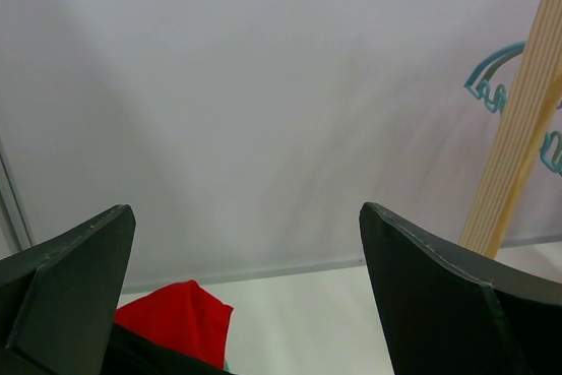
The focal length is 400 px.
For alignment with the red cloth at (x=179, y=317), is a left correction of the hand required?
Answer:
Yes.
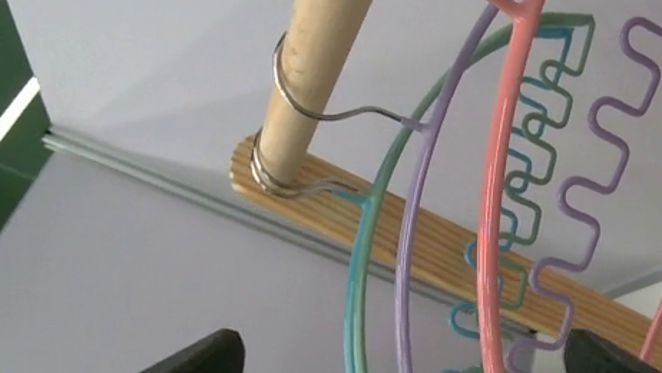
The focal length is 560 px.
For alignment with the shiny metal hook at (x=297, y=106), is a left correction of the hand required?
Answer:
Yes.
